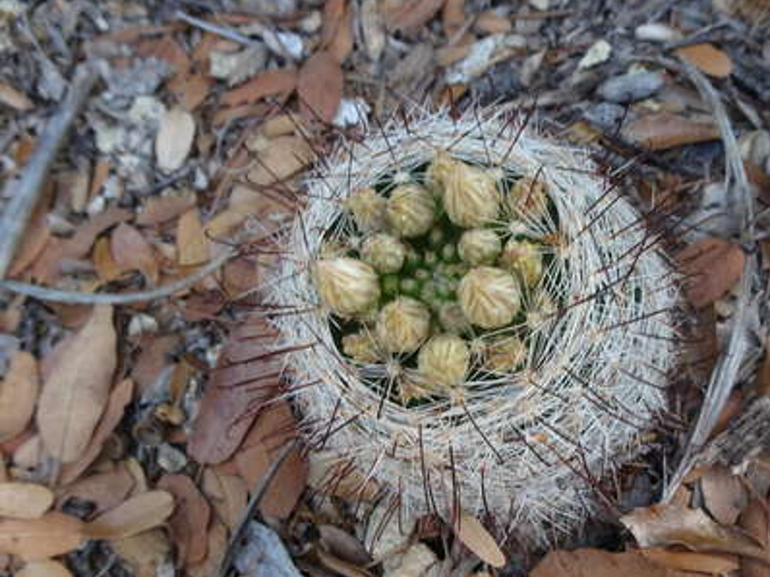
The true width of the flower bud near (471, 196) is 1.2 cm.
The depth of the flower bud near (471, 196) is 27.5 cm.
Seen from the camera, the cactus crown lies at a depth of 27.0 cm.
